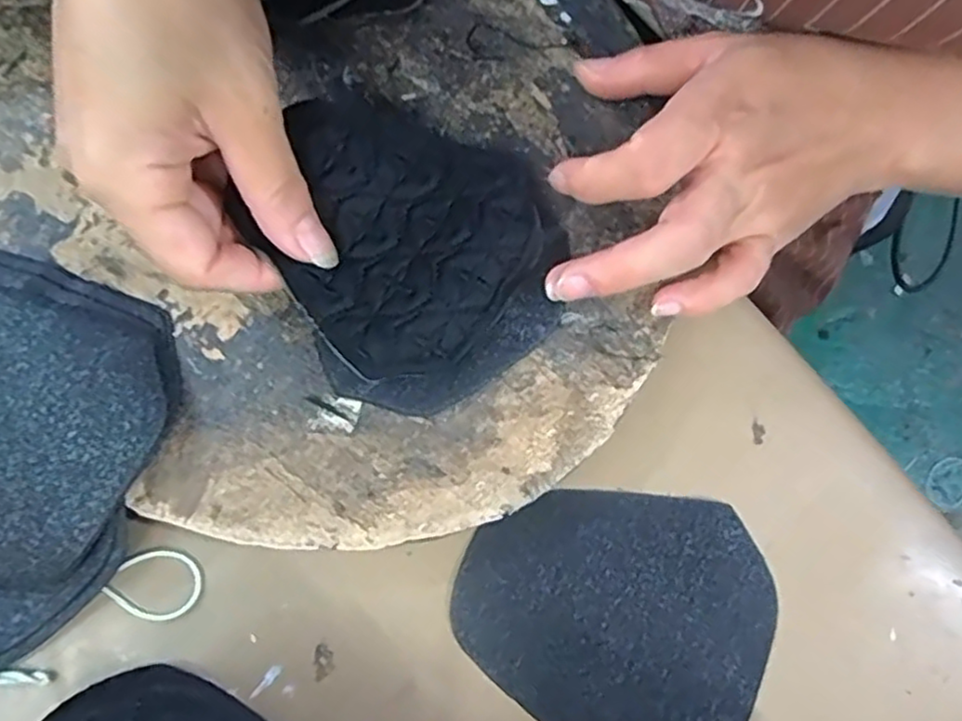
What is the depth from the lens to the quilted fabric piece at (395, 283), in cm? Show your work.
Opposite edges: (304, 100), (479, 390)
True size across the view ≈ 12.4 cm
Size in the image = √((479 − 304)² + (390 − 100)²) = 339 px
Focal length ≈ 680 px
Distance = focal length × true size / size in the image = 680 × 12.4 / 339 = 24.9 cm
